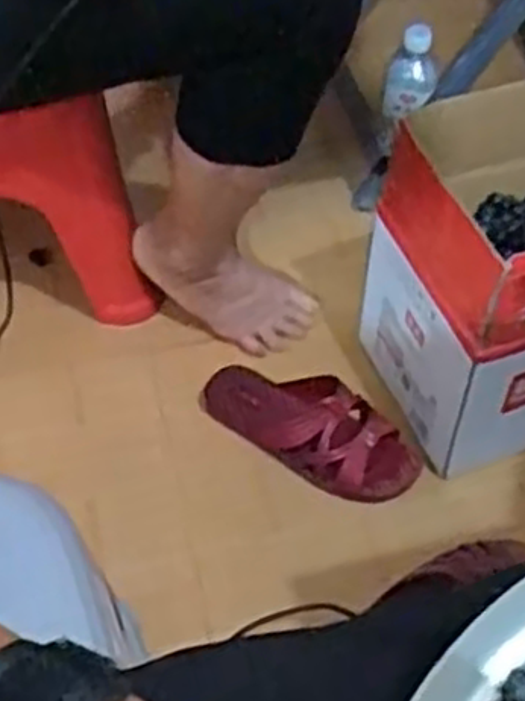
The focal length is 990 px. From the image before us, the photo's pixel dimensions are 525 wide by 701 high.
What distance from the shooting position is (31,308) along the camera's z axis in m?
1.134

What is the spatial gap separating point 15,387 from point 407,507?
1.417ft

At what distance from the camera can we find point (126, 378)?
110.0 cm

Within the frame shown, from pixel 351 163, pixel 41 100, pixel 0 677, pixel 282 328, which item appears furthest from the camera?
pixel 351 163

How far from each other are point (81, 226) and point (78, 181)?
0.207 feet

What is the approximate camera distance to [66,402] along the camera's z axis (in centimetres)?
107.8

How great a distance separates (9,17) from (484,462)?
1.945 ft

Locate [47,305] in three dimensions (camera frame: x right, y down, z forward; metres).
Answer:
(-0.239, -0.051, 1.141)

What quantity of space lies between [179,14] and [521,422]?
49.4 cm

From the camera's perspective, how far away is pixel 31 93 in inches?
33.29

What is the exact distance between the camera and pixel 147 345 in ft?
3.685

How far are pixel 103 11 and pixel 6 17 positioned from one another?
0.303ft

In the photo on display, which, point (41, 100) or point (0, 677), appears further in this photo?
point (41, 100)

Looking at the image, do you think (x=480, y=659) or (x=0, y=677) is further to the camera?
(x=480, y=659)

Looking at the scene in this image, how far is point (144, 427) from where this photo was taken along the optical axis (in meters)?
1.066

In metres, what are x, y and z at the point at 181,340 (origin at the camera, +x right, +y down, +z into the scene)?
(-0.089, -0.011, 1.123)

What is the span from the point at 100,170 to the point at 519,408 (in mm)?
460

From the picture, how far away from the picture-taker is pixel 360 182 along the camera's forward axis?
1.276 metres

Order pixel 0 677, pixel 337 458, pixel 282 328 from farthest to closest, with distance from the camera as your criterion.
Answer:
1. pixel 282 328
2. pixel 337 458
3. pixel 0 677

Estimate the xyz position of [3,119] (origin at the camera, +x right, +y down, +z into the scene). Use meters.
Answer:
(-0.218, -0.197, 0.864)

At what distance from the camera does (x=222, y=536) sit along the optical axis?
0.988 meters

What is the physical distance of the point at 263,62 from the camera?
0.830 metres

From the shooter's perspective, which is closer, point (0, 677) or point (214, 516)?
point (0, 677)
